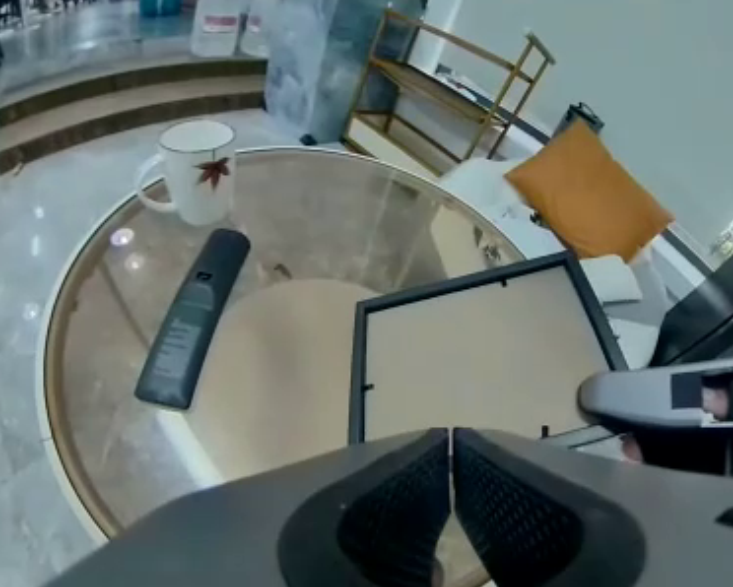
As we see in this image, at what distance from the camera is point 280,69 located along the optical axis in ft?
4.296

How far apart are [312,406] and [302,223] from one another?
12.63 inches

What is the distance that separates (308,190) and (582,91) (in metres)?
1.332

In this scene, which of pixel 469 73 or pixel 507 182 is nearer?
pixel 507 182

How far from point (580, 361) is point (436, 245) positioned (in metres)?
0.403

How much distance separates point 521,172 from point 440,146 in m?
0.584

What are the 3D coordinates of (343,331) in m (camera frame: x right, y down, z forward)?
(-0.045, 0.074, 0.585)

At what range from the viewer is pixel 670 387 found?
0.309ft

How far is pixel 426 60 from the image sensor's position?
1373 mm

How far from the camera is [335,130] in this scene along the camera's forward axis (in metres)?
1.406

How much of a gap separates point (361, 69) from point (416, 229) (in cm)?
112.9

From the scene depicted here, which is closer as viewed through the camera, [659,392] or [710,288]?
[659,392]

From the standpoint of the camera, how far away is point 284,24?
3.802 feet

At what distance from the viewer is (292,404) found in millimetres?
484

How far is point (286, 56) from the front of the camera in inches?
48.75

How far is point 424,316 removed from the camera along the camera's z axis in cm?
23.1

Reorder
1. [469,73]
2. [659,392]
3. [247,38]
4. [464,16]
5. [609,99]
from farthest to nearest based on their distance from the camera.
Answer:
[247,38]
[469,73]
[464,16]
[609,99]
[659,392]

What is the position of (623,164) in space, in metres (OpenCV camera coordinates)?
(1.112, -0.592, 0.936)

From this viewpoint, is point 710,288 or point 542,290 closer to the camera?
point 542,290

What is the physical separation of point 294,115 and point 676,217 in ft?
6.166

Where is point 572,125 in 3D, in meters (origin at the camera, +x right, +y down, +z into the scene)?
(0.742, -0.651, 0.845)

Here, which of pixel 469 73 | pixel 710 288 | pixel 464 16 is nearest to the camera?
pixel 710 288

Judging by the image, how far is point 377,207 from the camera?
1.813 feet
